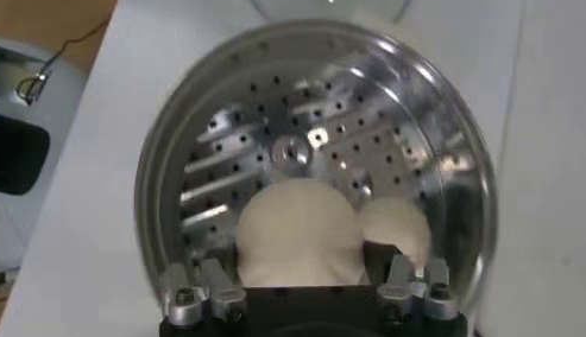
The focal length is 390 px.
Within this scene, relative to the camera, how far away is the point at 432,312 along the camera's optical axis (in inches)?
5.92

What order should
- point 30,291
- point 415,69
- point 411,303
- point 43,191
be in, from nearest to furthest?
1. point 411,303
2. point 415,69
3. point 30,291
4. point 43,191

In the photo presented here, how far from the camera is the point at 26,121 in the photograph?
0.979 meters

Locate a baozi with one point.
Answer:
(298, 234)

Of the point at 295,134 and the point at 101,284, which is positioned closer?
the point at 295,134

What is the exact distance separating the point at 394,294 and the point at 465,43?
58.8 centimetres

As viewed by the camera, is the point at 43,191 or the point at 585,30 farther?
the point at 43,191

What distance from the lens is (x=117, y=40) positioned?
521 millimetres

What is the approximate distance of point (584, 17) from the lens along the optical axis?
0.667 m

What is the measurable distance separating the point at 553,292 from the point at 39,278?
2.312 feet

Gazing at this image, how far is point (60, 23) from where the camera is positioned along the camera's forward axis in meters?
1.269

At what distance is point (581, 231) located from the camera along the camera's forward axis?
0.607 m

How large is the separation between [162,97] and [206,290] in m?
0.415

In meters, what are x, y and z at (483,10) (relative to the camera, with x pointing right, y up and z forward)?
(0.314, 0.262, 0.642)

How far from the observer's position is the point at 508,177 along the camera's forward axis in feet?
1.986

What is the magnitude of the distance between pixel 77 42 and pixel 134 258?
42.26 inches

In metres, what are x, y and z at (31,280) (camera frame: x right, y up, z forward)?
(-0.312, -0.134, 0.461)

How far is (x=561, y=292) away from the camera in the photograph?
0.584 meters
